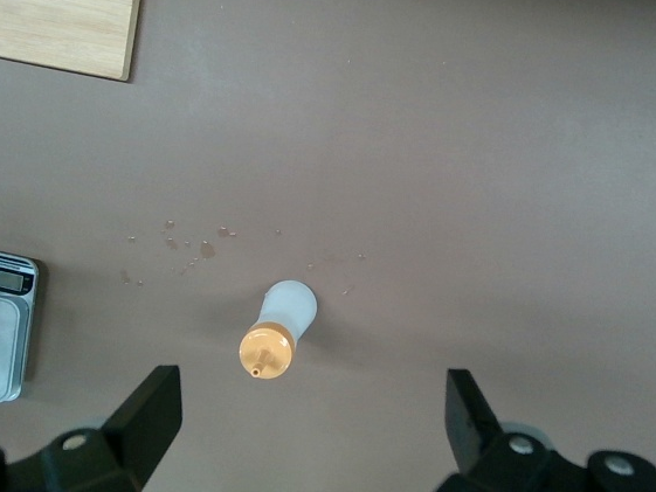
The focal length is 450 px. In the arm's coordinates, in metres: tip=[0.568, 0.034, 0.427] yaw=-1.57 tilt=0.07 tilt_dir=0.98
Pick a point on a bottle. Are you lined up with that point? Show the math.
Bottle: at (290, 304)
Spot straight below the gripper: (354, 233)
Error right in the picture ≈ -0.075 m
Error up in the picture ≈ -0.077 m
Picture right, in the arm's axes = (cos(yaw), sin(yaw)) = (cos(-1.57), sin(-1.57)) = (0.001, -1.000)
Picture up, in the arm's axes = (-sin(yaw), cos(yaw)) = (1.000, 0.001)
Move = error right × picture right + error up × picture up = -0.075 × (0.001, -1.000) + (-0.077) × (1.000, 0.001) = (-0.077, 0.075) m
Target = tip + move = (0.568, 0.034) + (-0.077, 0.075) = (0.491, 0.109) m
Length of the move = √((-0.077)² + 0.075²) = 0.107 m
Lined up (within 0.02 m)? 0.107 ≥ 0.02, so no
